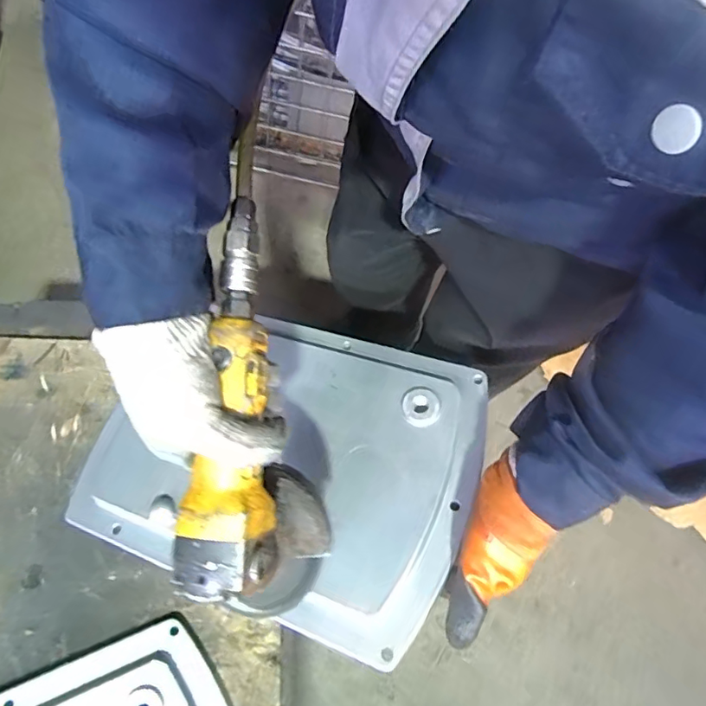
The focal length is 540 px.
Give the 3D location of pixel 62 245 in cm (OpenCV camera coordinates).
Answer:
(-63.8, -23.7, 118.7)

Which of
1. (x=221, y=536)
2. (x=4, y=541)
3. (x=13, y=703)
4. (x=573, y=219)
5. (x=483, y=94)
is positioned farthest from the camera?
(x=4, y=541)

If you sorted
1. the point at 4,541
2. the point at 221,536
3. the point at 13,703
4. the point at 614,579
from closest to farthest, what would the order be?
the point at 221,536
the point at 13,703
the point at 4,541
the point at 614,579

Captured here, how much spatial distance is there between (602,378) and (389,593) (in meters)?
0.23

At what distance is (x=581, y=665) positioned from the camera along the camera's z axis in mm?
968

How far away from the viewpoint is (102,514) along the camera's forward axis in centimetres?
50.8

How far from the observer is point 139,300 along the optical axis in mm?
287

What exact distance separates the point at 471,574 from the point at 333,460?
152 millimetres

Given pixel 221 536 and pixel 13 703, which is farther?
pixel 13 703

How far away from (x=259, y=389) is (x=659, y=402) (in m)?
0.24

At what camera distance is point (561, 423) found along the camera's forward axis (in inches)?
14.01

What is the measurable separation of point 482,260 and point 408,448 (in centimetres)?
18.8

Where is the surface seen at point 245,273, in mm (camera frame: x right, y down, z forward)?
(-67, -49, 336)

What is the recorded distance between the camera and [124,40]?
0.26 metres

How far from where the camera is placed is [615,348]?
1.142ft

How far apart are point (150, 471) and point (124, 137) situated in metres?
0.34

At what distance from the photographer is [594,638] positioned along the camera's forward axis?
995 mm

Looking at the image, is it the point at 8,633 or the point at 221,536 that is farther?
the point at 8,633

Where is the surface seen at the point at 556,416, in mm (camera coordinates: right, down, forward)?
(136, 42, 361)

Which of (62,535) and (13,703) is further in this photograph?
(62,535)

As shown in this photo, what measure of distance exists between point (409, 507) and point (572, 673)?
750 mm

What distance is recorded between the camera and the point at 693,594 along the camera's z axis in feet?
3.47

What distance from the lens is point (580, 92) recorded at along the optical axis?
0.17 metres
